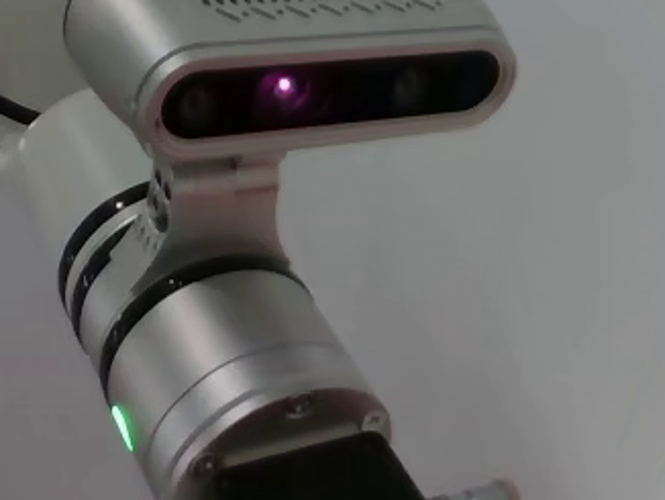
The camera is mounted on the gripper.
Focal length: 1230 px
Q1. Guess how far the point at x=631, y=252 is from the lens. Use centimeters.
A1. roughly 76.0 cm

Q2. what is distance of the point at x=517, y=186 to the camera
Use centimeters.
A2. roughly 84.4 cm

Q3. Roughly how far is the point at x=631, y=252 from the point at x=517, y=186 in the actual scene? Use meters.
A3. roughly 0.112 m

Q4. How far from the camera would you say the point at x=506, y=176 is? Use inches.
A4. roughly 33.5 in

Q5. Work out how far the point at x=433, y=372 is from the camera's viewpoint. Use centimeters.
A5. roughly 100.9 cm

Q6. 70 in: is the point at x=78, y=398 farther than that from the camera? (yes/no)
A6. no

